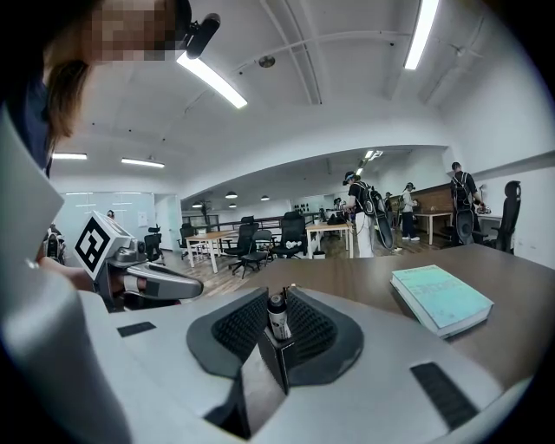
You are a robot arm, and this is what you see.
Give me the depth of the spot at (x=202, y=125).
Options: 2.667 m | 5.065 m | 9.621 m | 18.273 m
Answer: 2.667 m
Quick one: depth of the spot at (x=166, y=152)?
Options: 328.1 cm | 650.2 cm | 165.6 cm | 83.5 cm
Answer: 328.1 cm
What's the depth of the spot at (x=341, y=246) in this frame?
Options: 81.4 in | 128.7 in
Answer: 128.7 in
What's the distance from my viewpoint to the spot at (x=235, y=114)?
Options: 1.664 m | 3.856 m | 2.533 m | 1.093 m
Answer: 2.533 m
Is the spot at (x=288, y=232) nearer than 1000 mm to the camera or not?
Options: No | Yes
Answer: No
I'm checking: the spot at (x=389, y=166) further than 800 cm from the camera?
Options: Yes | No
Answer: No
